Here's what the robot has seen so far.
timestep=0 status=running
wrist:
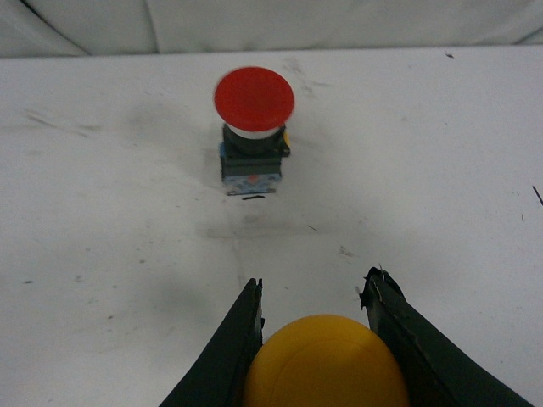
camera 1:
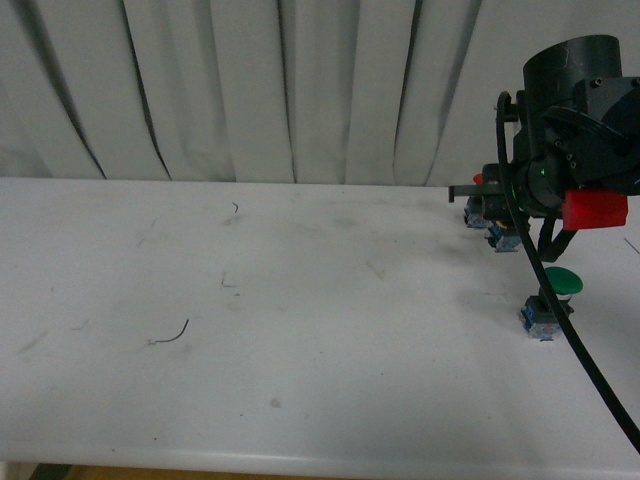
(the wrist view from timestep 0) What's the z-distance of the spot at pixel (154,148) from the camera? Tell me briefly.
22.8 cm or so.
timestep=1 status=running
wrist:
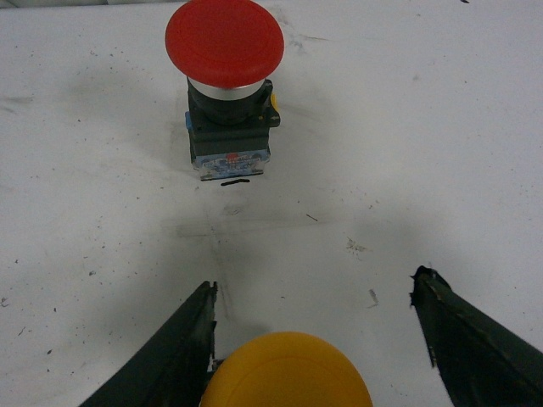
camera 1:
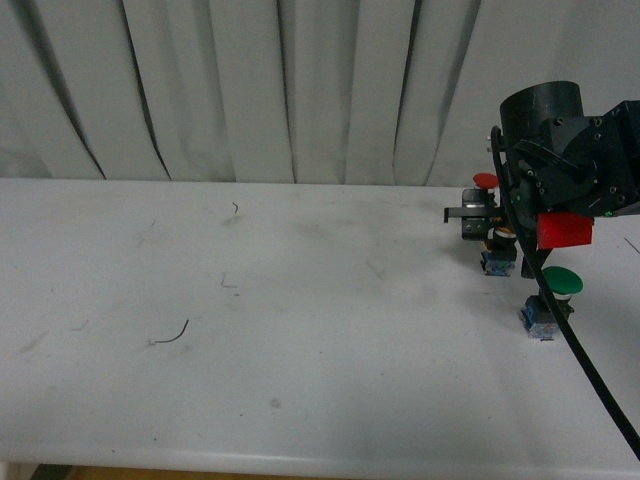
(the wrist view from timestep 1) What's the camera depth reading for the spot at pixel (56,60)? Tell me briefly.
I'd say 18.8 cm.
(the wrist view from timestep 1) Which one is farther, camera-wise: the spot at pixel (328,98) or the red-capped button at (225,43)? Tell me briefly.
The spot at pixel (328,98) is further away.
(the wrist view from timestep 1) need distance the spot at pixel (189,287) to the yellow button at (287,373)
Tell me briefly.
They're about 8.7 cm apart.
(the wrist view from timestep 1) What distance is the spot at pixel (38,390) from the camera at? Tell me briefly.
Depth: 12.9 cm.
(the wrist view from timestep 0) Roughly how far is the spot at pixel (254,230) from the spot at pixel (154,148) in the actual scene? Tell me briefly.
roughly 8.9 cm
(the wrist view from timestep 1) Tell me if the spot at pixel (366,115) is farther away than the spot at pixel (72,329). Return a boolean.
true
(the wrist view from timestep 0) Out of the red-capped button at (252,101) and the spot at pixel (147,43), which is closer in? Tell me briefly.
The red-capped button at (252,101) is closest.
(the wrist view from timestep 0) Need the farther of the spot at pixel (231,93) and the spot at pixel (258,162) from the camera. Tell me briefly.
I think the spot at pixel (258,162).
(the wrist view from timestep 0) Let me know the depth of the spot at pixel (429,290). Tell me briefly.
The camera is 20.4 cm from the spot at pixel (429,290).
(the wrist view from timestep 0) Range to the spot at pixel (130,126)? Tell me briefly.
The camera is 23.4 cm from the spot at pixel (130,126).
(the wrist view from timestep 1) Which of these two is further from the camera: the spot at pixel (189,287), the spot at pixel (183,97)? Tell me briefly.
The spot at pixel (183,97), by depth.
